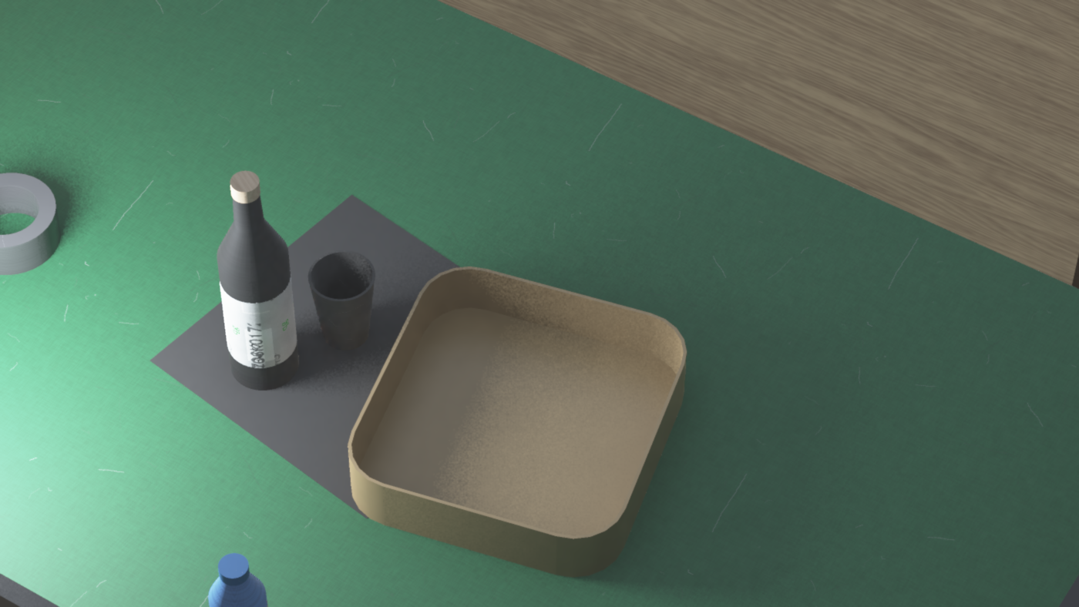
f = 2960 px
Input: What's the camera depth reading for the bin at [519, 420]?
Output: 3.23 metres
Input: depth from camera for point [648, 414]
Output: 3.23 metres
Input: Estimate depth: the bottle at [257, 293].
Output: 3.13 metres
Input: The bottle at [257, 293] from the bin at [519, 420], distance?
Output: 0.32 metres
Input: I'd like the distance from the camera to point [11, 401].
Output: 3.25 metres
